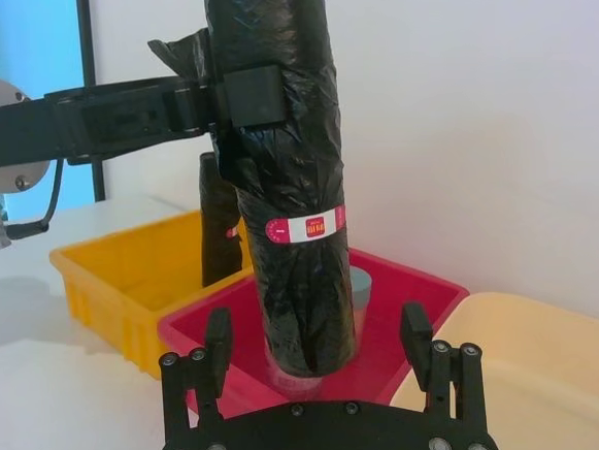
the depth at the garbage bag at <275, 173>?
[1] 153 millimetres [2] 230 millimetres

[1]

the depth at the spot at <354, 282>?
[1] 183 millimetres [2] 44 millimetres [3] 373 millimetres [4] 90 millimetres

[3]

the depth at the spot at <114, 220>?
[1] 652 millimetres [2] 969 millimetres [3] 439 millimetres

[1]

the depth at the spot at <17, 300>?
[1] 895 millimetres [2] 440 millimetres

[2]

the depth at the spot at <584, 45>?
[1] 178 millimetres [2] 341 millimetres

[2]

